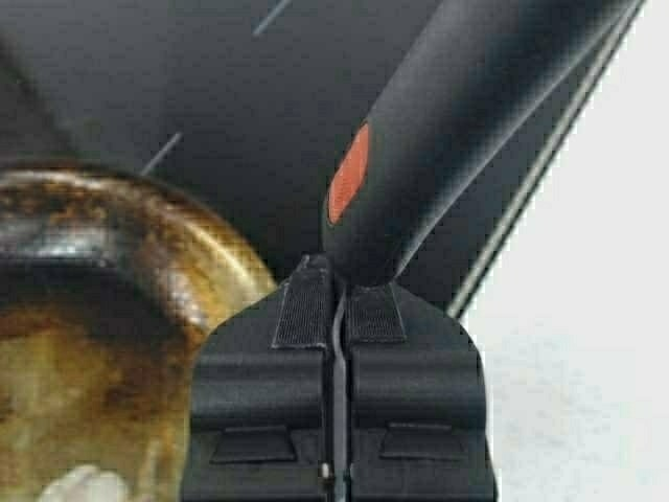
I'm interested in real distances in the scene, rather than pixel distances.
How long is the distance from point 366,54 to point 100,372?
19.1 centimetres

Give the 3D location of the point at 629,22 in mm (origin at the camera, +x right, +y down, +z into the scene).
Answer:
(136, -108, 338)

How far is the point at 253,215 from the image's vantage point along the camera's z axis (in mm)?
285

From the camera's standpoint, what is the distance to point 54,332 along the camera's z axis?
271 mm

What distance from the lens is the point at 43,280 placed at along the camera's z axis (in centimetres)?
28.4

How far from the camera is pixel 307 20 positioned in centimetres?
34.9

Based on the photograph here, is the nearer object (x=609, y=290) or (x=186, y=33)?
(x=609, y=290)

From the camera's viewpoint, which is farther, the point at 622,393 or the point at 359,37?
the point at 359,37

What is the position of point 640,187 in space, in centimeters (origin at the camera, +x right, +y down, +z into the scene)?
(11.9, -2.0, 28.5)

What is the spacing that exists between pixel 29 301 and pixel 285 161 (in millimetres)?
122

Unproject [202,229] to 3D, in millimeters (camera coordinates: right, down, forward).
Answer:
(-63, -2, 269)

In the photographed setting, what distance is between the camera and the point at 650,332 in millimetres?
254

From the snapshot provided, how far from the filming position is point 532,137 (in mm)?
301

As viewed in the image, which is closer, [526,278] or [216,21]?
[526,278]

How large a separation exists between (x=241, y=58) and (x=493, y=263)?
6.41 inches

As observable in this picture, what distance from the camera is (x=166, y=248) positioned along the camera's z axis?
276 millimetres

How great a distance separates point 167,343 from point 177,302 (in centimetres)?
1.7

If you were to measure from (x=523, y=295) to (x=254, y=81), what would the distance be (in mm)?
164

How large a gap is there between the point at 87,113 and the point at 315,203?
0.126m

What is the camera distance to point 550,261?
0.886 ft

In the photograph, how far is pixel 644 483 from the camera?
0.226 meters
